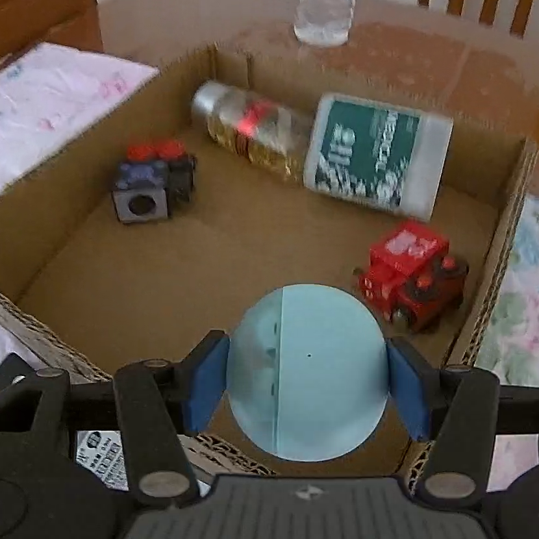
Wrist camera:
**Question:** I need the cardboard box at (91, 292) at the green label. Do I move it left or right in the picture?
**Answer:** Right

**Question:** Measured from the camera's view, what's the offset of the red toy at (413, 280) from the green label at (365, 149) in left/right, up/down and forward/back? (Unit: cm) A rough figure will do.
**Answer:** Right 2 cm, then down 7 cm, then back 4 cm

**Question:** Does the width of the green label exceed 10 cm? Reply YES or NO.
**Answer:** NO

